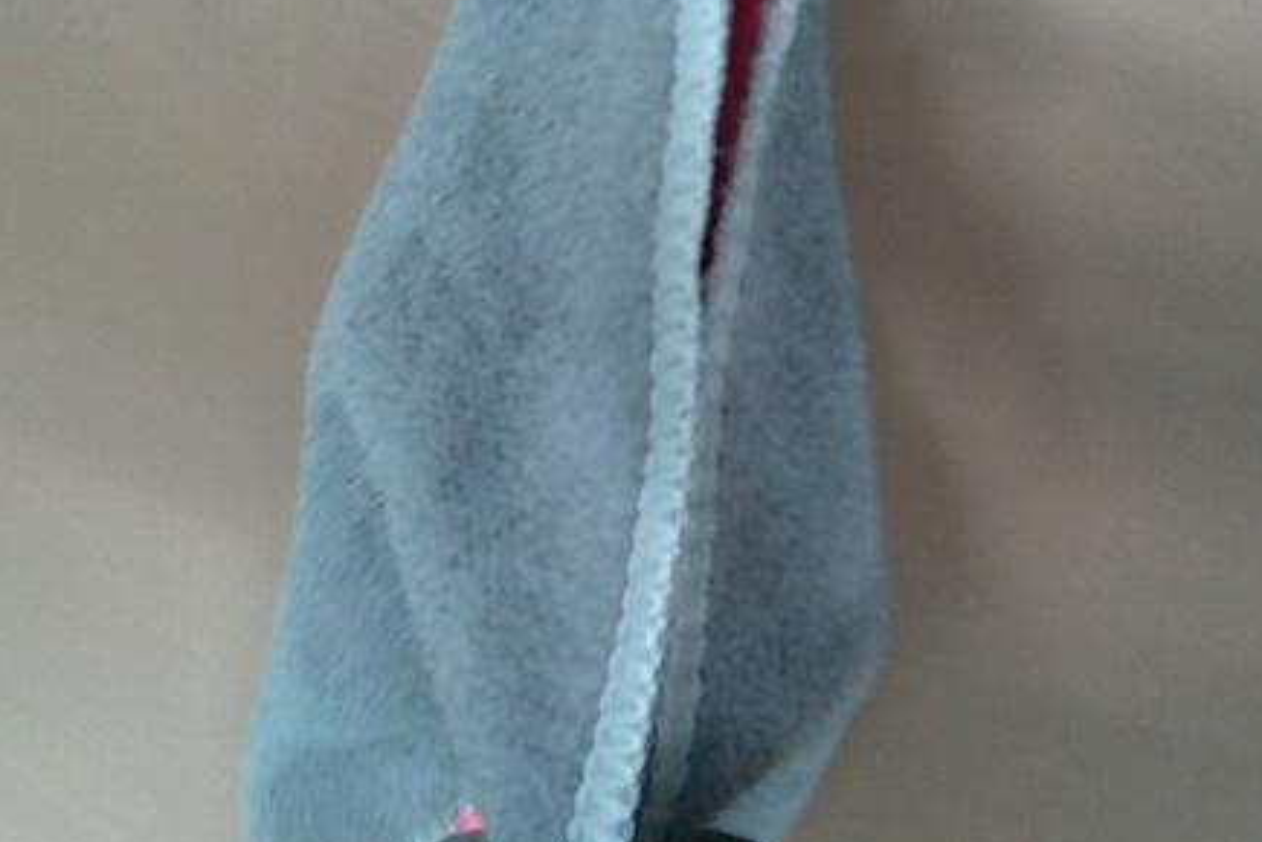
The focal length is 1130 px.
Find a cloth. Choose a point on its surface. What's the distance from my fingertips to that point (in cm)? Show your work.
Where the fingertips would meet: at (623, 785), depth: about 16.4 cm
Cloth: at (584, 611), depth: about 12.4 cm
Ahead = object depth - fingertip depth = 12.4 - 16.4 = -4.0 cm
Right of the fingertips: about -0.2 cm
Down from the fingertips: about -3.4 cm
Straight-line distance = sqrt(ahead^2 + right^2 + down^2) = sqrt((-4.0)^2 + (-0.2)^2 + (-3.4)^2) = 5.3 cm
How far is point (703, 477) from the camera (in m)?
0.130
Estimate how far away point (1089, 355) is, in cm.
14.7
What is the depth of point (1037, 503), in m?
0.156
